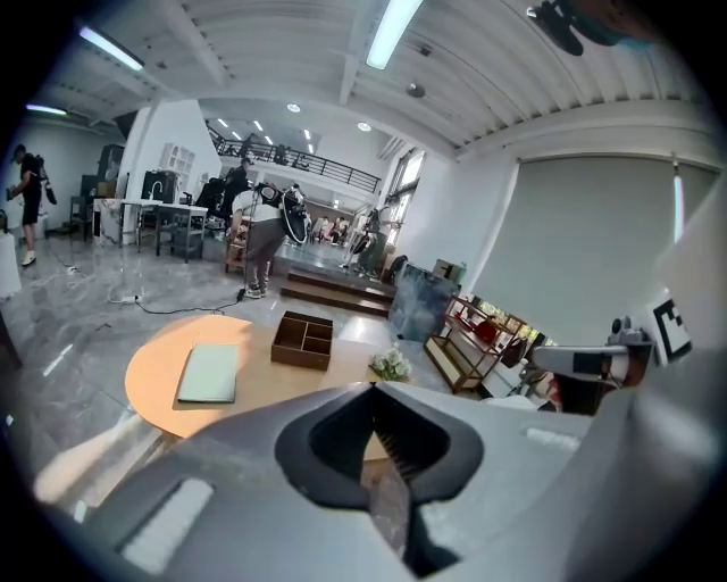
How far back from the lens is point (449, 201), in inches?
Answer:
86.7in, roughly.
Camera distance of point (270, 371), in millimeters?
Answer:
Estimated at 459mm.
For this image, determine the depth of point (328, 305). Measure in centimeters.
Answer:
Point (328, 305) sits about 203.4cm away.
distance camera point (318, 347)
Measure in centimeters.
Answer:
Its depth is about 57.1cm.
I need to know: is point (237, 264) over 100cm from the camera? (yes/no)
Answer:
Yes.
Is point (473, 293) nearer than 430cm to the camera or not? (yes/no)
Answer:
Yes.
